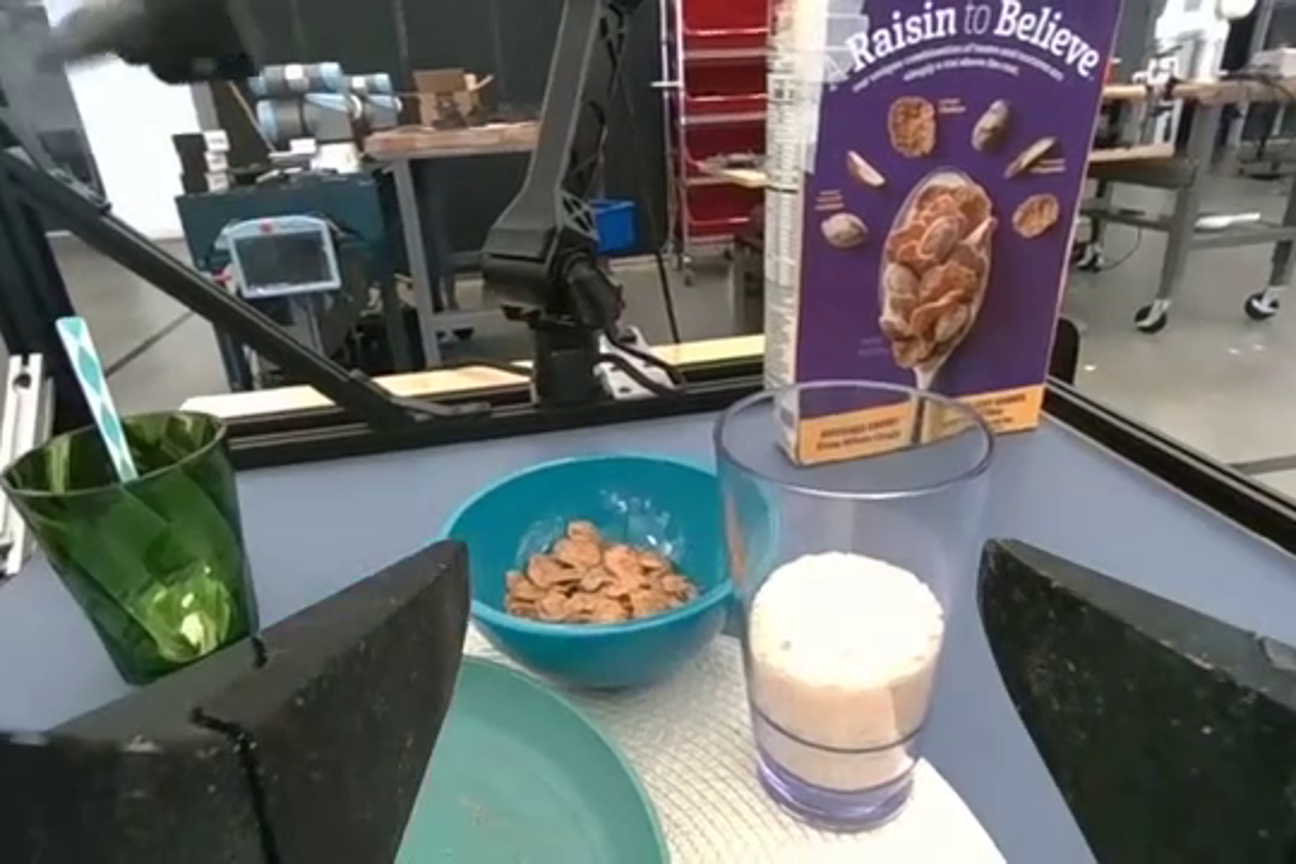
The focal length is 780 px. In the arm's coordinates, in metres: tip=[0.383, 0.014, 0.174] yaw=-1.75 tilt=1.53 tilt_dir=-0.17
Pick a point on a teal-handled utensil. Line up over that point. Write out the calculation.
Teal-handled utensil: pixel (97, 394)
Spot straight below the gripper: below the picture
Gap right in the picture ≈ -0.272 m
Gap up in the picture ≈ 0.241 m
Picture right, in the arm's axes = (cos(yaw), sin(yaw)) = (cos(-1.75), sin(-1.75)) = (-0.178, -0.984)
Picture up, in the arm's axes = (-sin(yaw), cos(yaw)) = (0.984, -0.178)
Move = gap right · picture right + gap up · picture up = -0.272 · (-0.178, -0.984) + 0.241 · (0.984, -0.178) = (0.286, 0.225) m
New position = tip + move = (0.383, 0.014) + (0.286, 0.225) = (0.669, 0.239) m
Distance to move = √(0.286² + 0.225²) = 0.364 m
Lined up before moving (within 0.02 m)? 0.364 ≥ 0.02, so no
